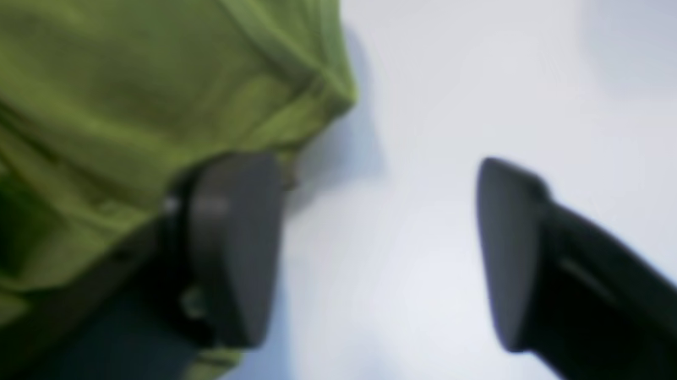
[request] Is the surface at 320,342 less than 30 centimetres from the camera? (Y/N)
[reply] Y
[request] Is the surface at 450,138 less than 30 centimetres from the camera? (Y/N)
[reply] Y
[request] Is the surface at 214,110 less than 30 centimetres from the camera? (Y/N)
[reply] Y
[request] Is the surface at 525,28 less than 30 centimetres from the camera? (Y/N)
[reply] Y
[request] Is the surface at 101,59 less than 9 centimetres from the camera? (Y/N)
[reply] N
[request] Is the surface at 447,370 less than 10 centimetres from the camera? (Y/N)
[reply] N
